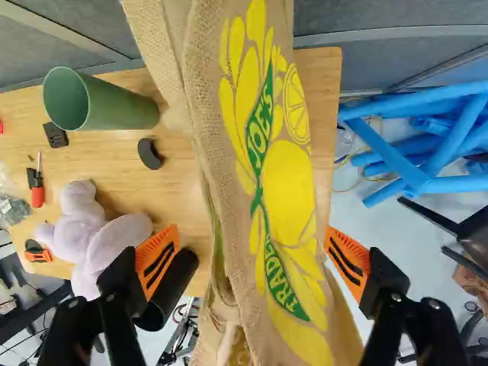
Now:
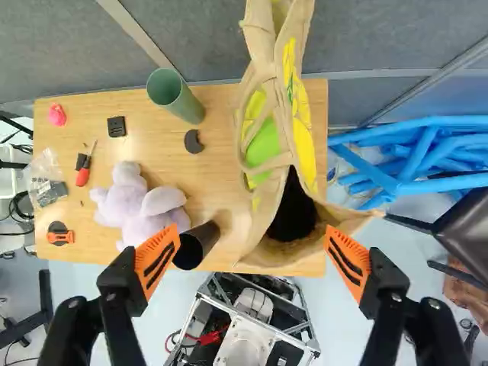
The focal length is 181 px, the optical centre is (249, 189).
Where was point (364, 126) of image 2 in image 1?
[393, 92]
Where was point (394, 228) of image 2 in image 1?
[411, 213]
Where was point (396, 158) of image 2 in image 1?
[428, 132]
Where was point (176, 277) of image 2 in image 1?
hidden
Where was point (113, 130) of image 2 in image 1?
[53, 139]
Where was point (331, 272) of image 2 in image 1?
hidden
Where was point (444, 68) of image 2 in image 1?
out of view
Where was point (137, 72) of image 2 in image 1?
[59, 57]
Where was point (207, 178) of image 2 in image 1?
[176, 199]
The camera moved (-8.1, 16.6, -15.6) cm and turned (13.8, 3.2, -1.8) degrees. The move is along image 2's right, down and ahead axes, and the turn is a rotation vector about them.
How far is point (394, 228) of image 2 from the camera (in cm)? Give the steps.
In image 1: (411, 213)
Lens distortion: small
With the camera's turn undone = (411, 213) rotated by (-13.8, -3.2, 1.8) degrees = (402, 263)
Disparity in y = 263 − 228 = 35 px
Pixels from centre = 263 − 189 = 74 px
Depth = (focal length × move down − pixels from centre × move ahead) / disparity = (181 × 16.6 − 74 × (-15.6)) / 35 = (3004.6 − (-1154.4)) / 35 = 4159 / 35 = 118.8 cm
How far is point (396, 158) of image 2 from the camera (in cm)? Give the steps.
In image 1: (428, 132)
Lens distortion: too large to triangulate
Depth by eye ≈ 115.4 cm
